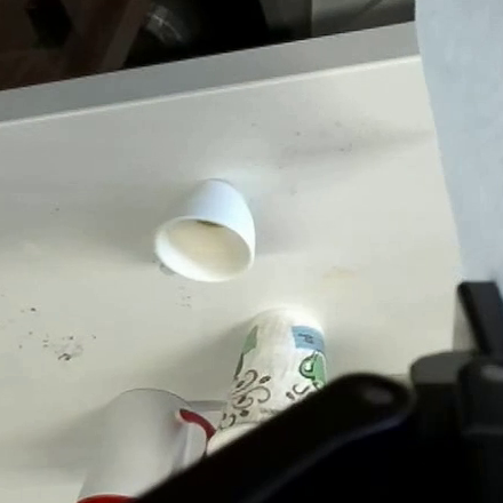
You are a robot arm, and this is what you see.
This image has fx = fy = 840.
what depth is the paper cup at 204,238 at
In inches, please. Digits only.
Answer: 21
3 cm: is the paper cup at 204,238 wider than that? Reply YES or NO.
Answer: YES
